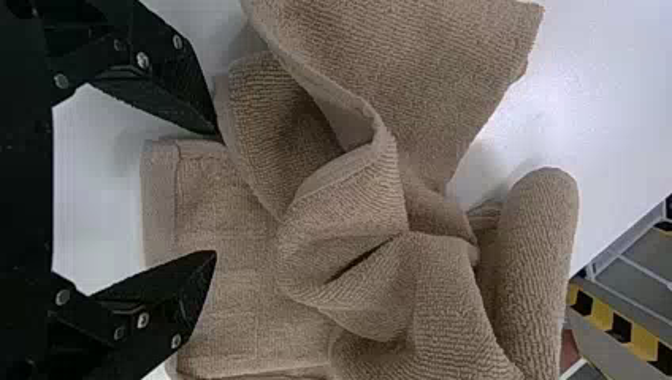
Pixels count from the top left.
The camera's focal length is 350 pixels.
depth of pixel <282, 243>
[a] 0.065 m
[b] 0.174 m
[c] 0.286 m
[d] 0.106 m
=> b
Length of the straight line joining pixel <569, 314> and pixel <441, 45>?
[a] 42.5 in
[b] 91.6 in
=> b
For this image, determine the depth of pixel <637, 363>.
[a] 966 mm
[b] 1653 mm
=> b
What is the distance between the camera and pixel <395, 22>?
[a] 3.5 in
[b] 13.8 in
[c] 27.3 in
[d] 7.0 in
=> d
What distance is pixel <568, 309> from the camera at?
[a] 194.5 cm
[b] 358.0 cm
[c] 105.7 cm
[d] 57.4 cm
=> a
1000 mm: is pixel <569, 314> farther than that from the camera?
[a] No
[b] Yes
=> b
